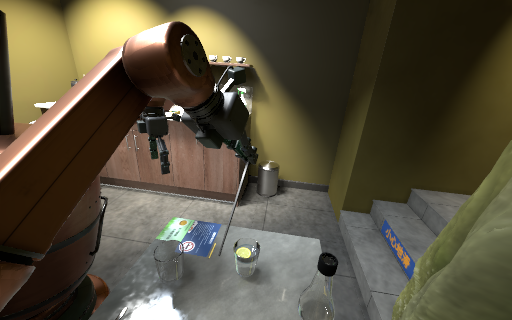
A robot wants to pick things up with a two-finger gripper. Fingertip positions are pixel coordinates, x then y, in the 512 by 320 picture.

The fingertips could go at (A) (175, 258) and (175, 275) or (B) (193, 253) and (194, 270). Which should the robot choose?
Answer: A

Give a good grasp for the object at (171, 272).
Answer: [[153, 265], [185, 264]]

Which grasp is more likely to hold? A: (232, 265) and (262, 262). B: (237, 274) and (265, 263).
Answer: A

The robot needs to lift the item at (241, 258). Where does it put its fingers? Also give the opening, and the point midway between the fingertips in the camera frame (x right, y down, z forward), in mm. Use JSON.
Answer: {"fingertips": [[231, 263], [261, 264]], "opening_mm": 85, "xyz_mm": [-27, 302, 606]}

